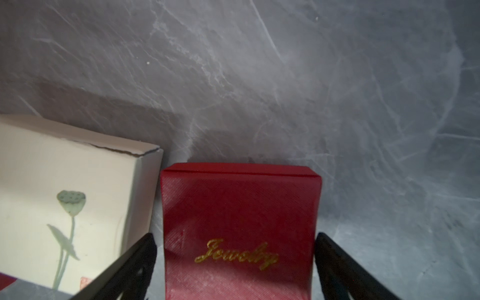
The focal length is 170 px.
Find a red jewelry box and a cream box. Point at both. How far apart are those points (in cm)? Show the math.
Red jewelry box: pixel (240, 210), depth ~ 8.8 cm
Cream box: pixel (79, 178), depth ~ 9.0 cm
Offset across the image ~ 8.8 cm
Depth offset = 9.0 - 8.8 = 0.2 cm
Total distance = sqrt(offset across the image**2 + depth offset**2) = sqrt(8.8**2 + 0.2**2) = 8.8 cm
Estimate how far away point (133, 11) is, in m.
0.11
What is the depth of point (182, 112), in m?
0.12
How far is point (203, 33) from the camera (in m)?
0.11
